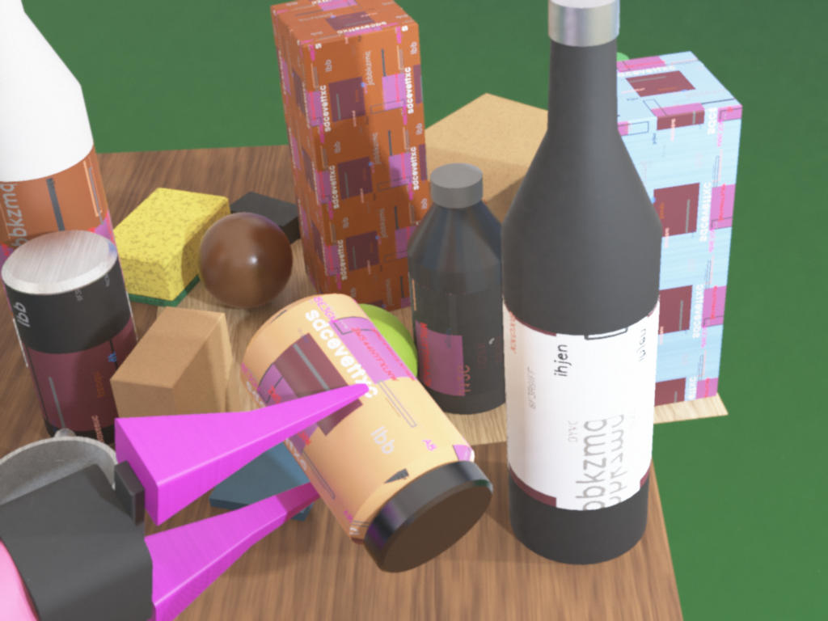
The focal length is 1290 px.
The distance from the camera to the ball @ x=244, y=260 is 86cm.
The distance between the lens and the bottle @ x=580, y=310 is 59cm.
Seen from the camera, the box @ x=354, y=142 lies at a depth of 81cm.
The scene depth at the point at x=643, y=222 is 59cm.
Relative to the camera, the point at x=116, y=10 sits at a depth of 398cm.
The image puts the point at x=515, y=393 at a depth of 64cm.
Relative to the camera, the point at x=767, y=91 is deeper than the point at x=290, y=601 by 255cm.
